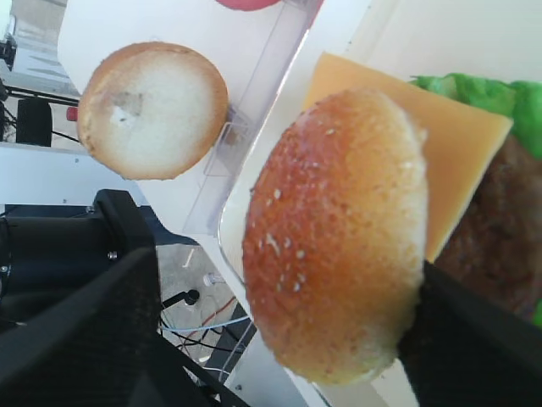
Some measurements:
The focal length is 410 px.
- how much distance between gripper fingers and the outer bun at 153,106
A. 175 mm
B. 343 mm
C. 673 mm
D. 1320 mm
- A
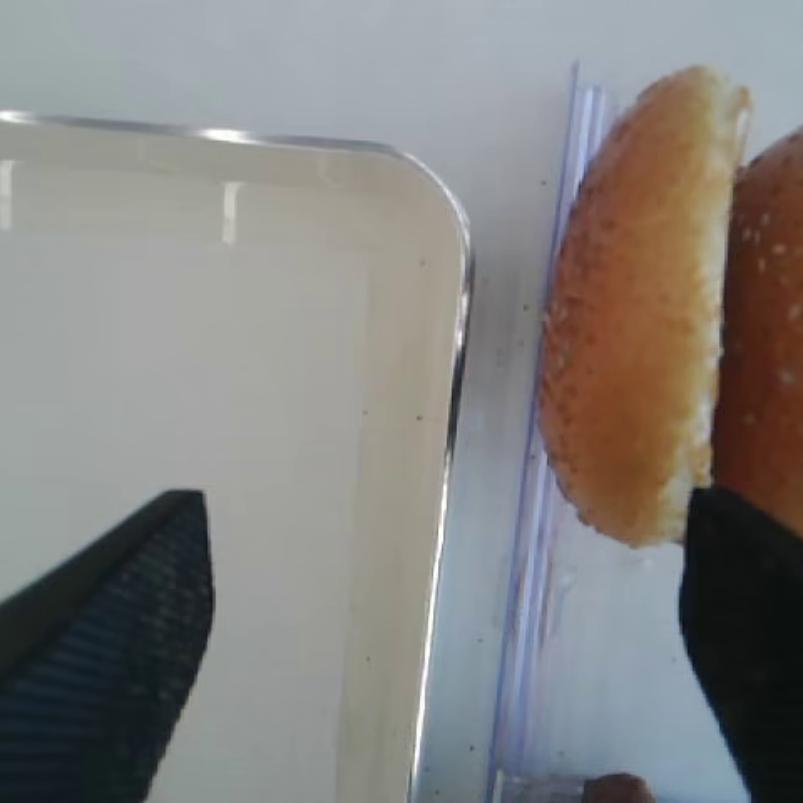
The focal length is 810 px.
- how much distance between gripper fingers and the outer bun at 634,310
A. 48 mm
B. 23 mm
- A
